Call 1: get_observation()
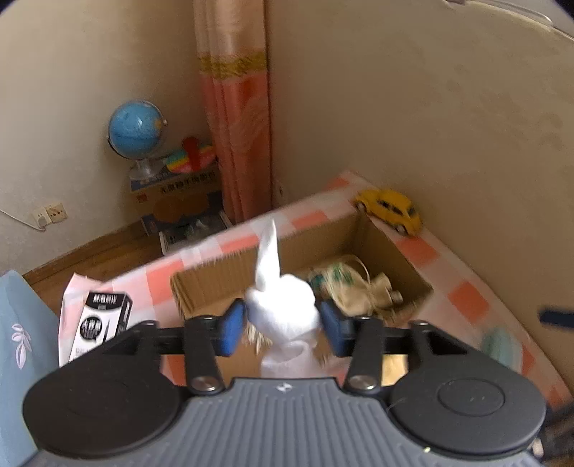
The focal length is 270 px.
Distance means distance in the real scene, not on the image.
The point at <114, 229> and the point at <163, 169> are 0.44 meters apart.
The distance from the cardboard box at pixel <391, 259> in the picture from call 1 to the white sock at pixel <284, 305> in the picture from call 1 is 0.19 meters.
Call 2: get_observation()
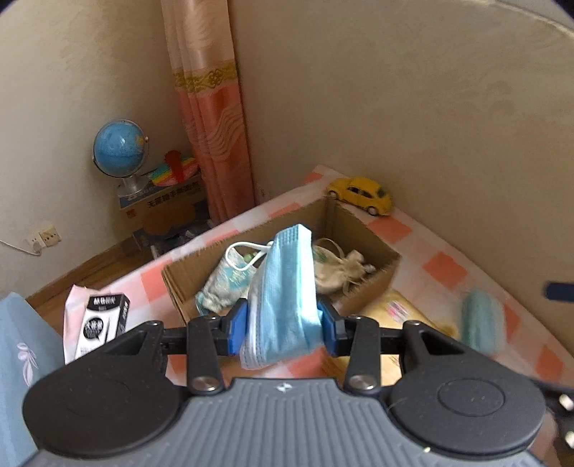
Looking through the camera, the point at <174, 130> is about 1.00 meters away.
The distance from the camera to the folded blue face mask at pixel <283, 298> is 0.13 meters.
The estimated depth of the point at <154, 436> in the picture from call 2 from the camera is 0.04 meters.
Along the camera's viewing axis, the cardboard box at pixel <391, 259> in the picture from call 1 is 0.28 meters out.
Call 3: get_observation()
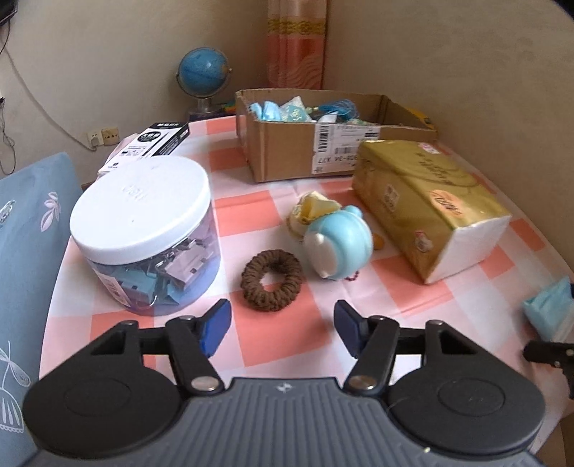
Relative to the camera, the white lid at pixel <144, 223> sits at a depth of 0.13 meters.
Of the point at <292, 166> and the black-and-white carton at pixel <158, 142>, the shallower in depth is the point at <292, 166>.
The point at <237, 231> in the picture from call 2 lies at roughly 0.41 meters from the camera.
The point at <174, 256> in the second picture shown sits 0.38 meters from the camera.
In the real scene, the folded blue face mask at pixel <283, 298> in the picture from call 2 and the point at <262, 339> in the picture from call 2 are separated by 0.02 meters, point to point.
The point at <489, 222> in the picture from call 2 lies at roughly 0.29 meters from the camera.
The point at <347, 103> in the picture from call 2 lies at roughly 0.42 meters from the camera.
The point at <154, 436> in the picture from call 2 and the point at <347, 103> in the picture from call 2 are 0.50 meters apart.
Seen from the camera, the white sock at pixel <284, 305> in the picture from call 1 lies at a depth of 0.13 meters.
